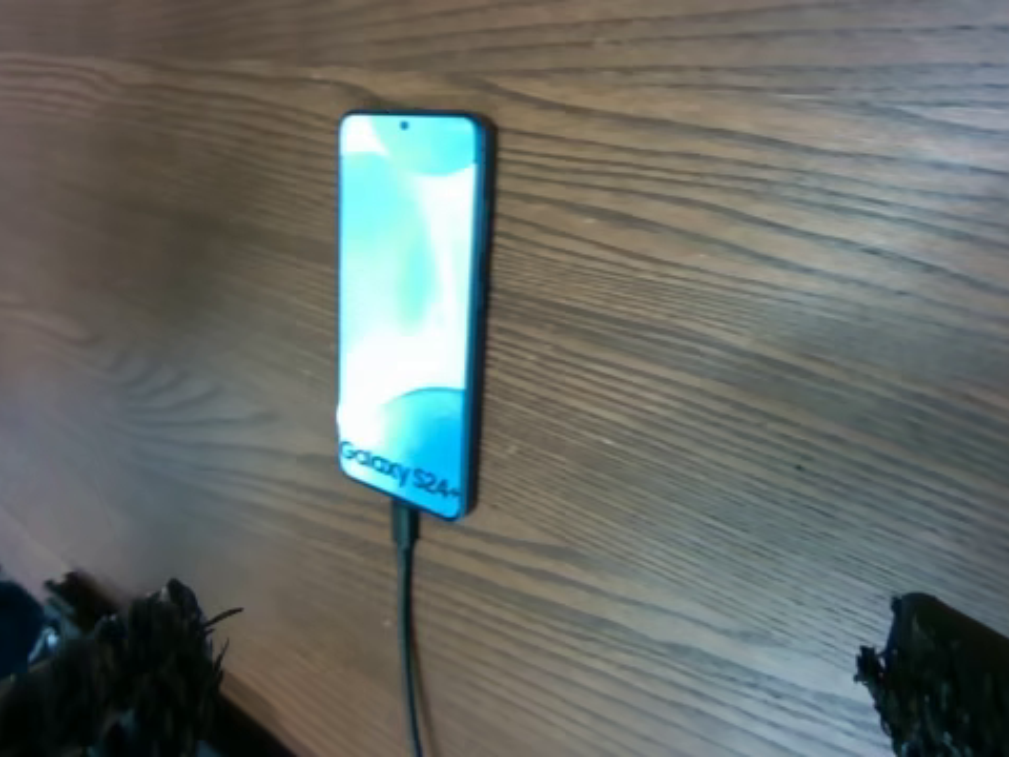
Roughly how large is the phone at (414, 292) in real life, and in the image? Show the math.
Real span ≈ 15.4 cm
Edge pixels: (413, 503), (416, 112)
Span in pixels = √((416 - 413)² + (503 - 112)²) = 391 px
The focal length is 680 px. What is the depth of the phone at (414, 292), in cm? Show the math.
Depth = focal length × real span / span in pixels = 680 × 15.4 / 391 = 26.8 cm
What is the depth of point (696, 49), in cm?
20.1
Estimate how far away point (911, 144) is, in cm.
17.6
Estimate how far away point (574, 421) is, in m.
0.246
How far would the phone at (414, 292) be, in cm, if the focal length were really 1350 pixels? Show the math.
Depth = focal length × real span / span in pixels = 1350 × 15.4 / 391 = 53.2 cm
